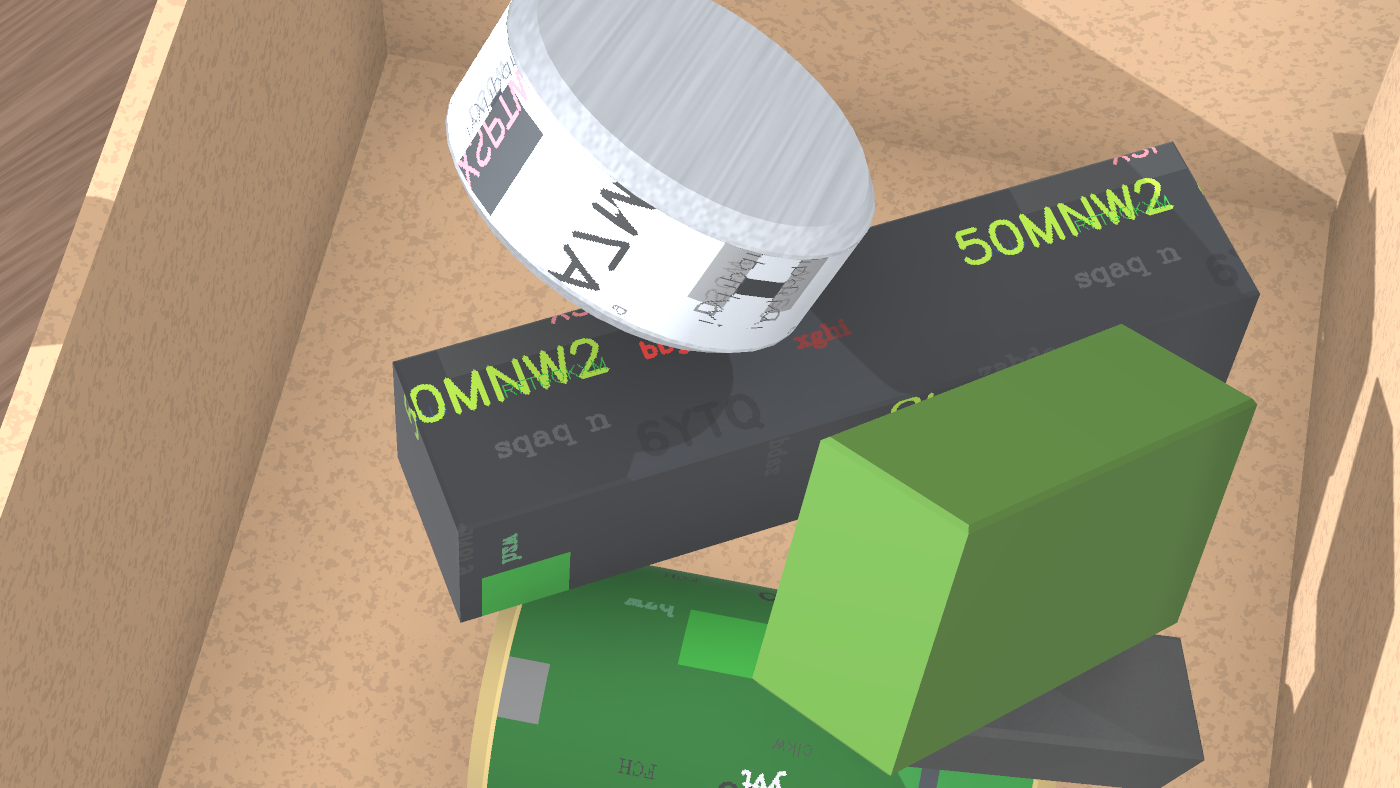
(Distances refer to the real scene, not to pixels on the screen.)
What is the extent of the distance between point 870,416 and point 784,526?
102mm

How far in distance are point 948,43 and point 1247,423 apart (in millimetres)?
181

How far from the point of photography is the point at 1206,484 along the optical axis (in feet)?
1.901

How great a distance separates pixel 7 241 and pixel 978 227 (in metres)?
0.261

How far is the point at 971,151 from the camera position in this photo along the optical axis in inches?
30.14

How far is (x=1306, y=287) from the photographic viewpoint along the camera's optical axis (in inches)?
29.53

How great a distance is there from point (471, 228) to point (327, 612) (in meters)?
0.113

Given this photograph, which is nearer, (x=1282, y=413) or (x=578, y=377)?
(x=578, y=377)

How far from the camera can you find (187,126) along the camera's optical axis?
59.6 cm

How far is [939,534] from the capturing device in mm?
513

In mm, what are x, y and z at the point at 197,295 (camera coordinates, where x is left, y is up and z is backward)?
(107, 21, -629)

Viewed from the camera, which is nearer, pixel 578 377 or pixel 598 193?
pixel 598 193

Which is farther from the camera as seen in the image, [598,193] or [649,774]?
[649,774]

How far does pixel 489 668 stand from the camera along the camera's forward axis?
0.623 meters

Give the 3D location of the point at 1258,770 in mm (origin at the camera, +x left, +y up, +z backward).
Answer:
(-129, -87, -683)

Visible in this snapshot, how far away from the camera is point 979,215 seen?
0.640 m

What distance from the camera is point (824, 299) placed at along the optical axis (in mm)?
625

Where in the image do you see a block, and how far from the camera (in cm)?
(998,542), 52.0 cm
